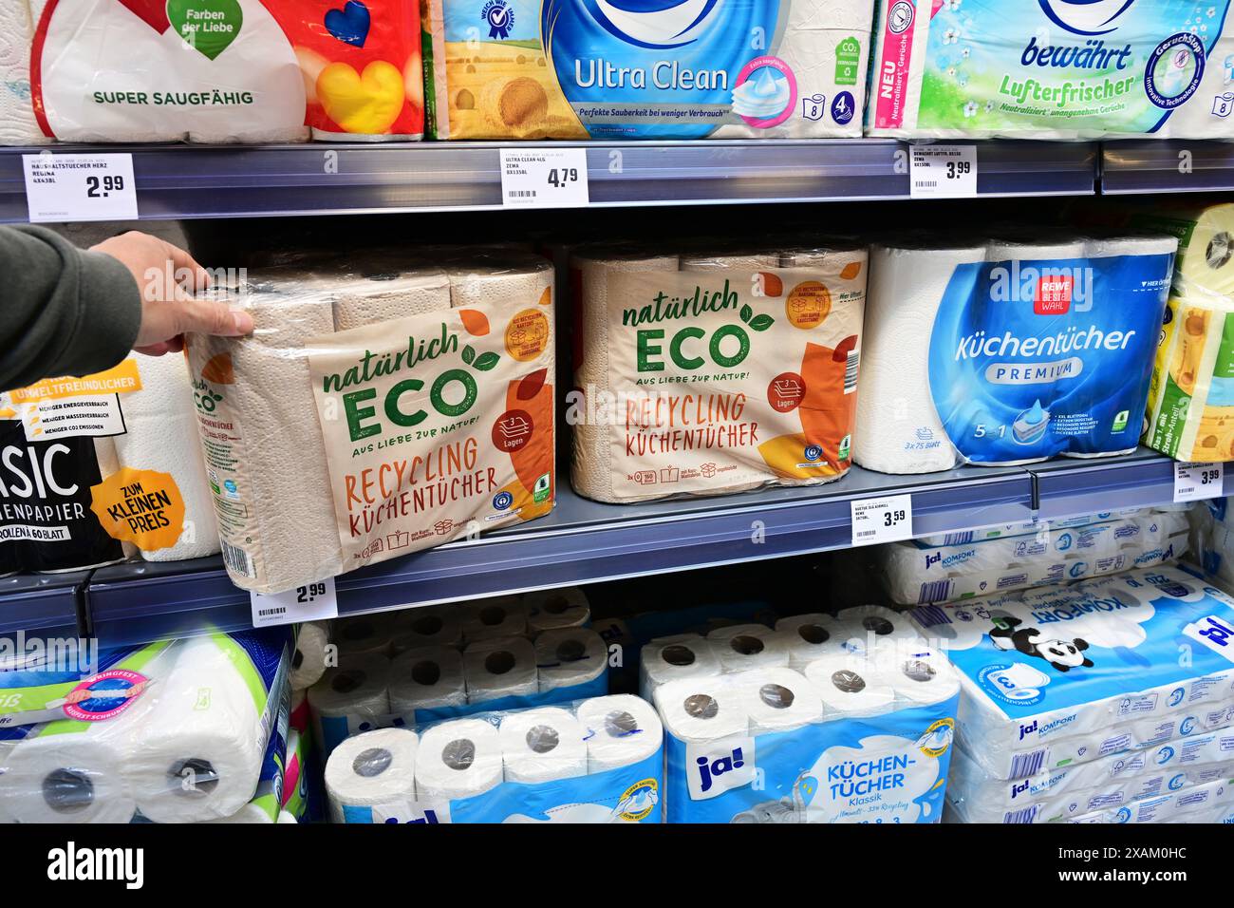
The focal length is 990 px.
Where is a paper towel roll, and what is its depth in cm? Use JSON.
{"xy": [280, 435], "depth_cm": 71.0}
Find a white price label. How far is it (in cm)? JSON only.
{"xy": [81, 188], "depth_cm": 67.0}
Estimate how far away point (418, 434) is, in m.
0.774
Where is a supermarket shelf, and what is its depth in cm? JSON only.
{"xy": [568, 550], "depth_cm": 84.9}
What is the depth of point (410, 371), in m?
0.757
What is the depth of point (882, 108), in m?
0.836
